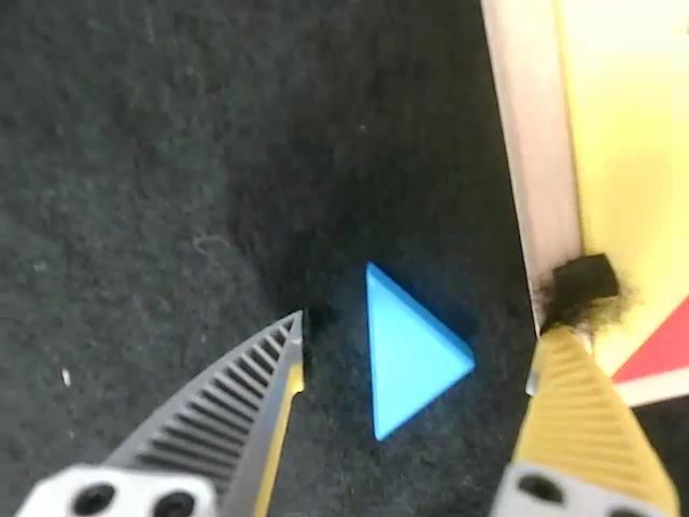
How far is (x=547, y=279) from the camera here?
115 millimetres

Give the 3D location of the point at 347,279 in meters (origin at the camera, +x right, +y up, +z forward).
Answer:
(0.003, -0.006, 0.116)

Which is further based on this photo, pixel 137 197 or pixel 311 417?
pixel 311 417

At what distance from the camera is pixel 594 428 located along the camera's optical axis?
86mm

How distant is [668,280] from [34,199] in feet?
0.472

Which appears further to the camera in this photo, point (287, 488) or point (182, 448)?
point (287, 488)

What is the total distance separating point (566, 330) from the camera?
0.387 ft

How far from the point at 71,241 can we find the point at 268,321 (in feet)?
0.158

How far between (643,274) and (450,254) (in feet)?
0.146

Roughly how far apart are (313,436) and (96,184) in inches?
3.37

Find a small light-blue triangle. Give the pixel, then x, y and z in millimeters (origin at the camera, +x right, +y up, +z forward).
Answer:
(411, 351), at (20, -25, 123)

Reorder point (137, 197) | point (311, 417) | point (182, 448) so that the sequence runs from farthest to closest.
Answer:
point (311, 417) > point (137, 197) > point (182, 448)

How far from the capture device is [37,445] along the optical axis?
0.454ft

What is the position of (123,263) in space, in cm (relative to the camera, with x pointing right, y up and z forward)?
(-4.8, -0.3, 11.3)

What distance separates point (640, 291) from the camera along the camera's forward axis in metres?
0.115

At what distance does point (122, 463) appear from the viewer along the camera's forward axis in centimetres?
7.9

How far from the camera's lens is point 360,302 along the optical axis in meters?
0.119

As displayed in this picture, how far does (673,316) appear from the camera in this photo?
118mm
